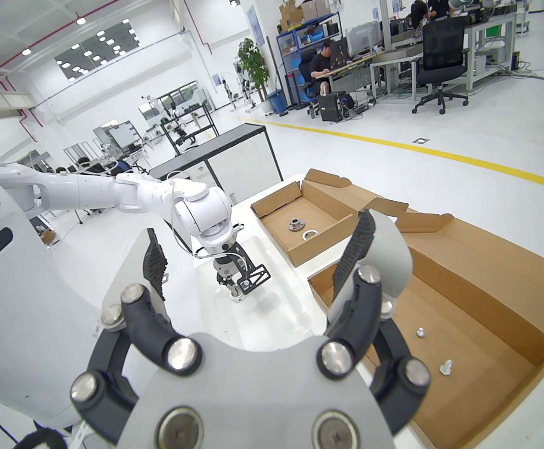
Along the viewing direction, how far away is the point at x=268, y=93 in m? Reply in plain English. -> From the viewpoint of this photo, the point at x=268, y=93 is 5.38 meters away.
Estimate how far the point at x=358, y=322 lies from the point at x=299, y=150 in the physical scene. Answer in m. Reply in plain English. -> Straight-line distance, the point at x=299, y=150 to the point at x=358, y=322: 3.31 meters.
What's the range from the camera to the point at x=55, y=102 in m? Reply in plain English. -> The point at x=55, y=102 sits 4.99 meters from the camera.
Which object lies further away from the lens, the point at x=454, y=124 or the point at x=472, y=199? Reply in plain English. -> Given the point at x=454, y=124 and the point at x=472, y=199, the farther one from the lens is the point at x=454, y=124.
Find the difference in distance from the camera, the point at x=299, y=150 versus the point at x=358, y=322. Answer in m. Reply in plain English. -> The depth gap between the point at x=358, y=322 and the farther point at x=299, y=150 is 3.08 meters.
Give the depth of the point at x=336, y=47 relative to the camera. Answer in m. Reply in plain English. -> The distance between the lens and the point at x=336, y=47 is 3.36 meters.
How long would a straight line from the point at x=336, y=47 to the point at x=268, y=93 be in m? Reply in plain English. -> A string stretched from the point at x=336, y=47 to the point at x=268, y=93 would measure 2.35 meters.
